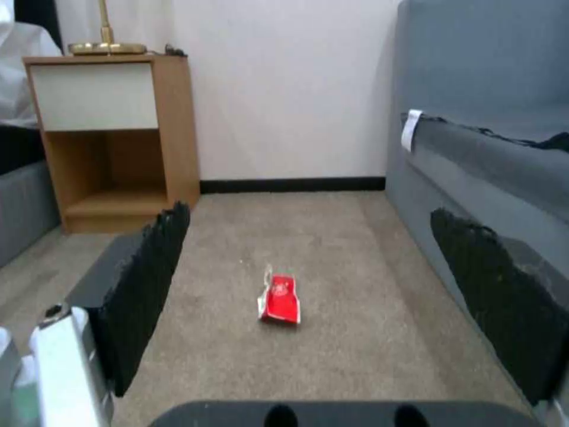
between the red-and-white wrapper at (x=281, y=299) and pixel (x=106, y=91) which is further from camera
pixel (x=106, y=91)

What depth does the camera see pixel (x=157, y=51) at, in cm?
114.5 centimetres

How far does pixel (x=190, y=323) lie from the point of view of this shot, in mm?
652 millimetres

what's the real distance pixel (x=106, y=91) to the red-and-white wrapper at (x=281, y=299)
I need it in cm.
71.4 centimetres

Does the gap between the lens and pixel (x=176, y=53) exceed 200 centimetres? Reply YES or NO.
NO

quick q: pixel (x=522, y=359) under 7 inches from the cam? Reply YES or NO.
YES

